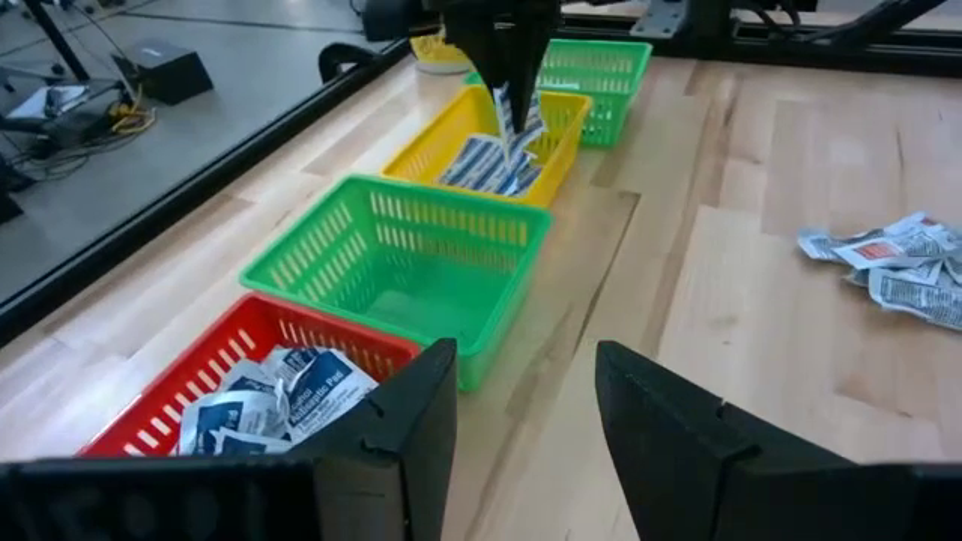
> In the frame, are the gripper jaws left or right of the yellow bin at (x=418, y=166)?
right
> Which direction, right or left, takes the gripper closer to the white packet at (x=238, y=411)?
left
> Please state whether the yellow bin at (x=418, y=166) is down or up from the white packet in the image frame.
up
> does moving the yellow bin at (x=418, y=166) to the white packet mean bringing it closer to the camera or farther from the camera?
closer
